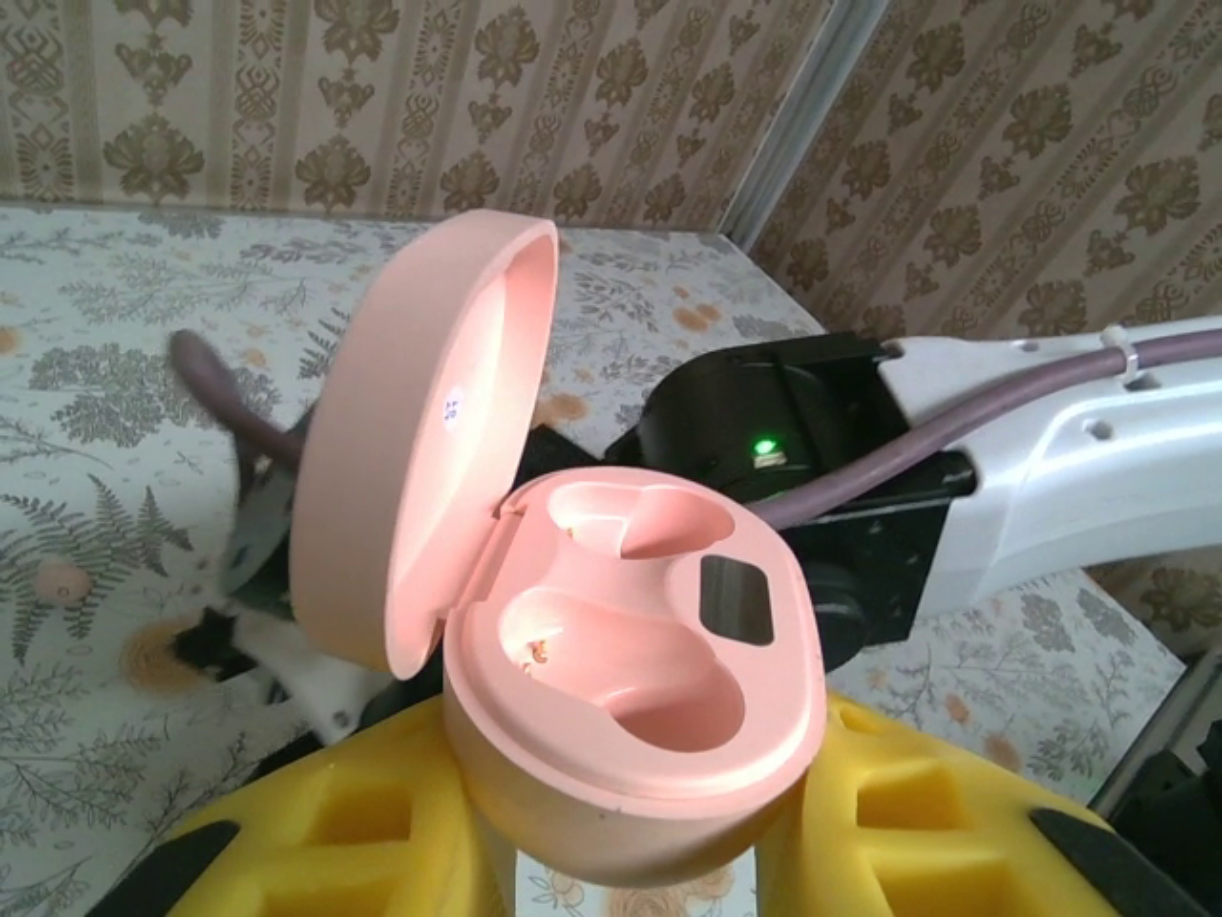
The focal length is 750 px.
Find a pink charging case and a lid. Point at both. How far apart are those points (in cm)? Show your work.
Pink charging case: pixel (634, 702), depth ≈ 7.6 cm
Lid: pixel (363, 545), depth ≈ 6.2 cm
Gap across the image ≈ 2.9 cm
Depth gap = 7.6 − 6.2 = 1.4 cm
Distance = √(gap across the image² + depth gap²) = √(2.9² + 1.4²) = 3.2 cm
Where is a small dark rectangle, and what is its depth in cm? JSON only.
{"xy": [736, 606], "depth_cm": 8.3}
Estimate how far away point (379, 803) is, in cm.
6.8
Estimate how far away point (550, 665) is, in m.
0.077
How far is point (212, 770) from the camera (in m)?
0.318
